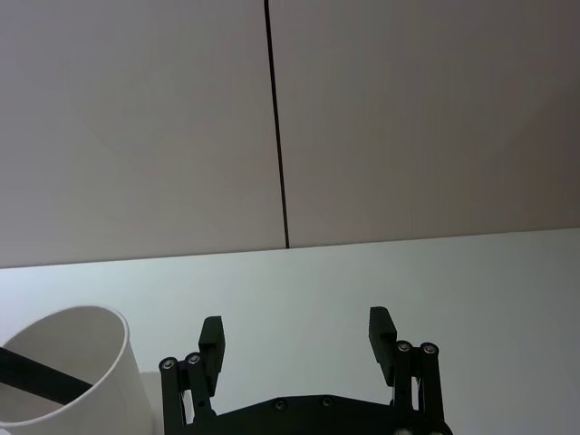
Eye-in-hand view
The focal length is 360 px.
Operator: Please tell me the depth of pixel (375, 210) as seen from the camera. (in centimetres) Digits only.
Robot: 44.7
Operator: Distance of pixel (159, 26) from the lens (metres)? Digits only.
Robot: 0.326
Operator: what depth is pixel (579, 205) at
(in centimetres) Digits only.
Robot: 44.6
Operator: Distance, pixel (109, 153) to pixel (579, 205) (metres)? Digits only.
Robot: 0.572
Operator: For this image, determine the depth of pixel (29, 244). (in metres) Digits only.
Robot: 0.463
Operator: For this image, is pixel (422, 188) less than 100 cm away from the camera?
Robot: yes
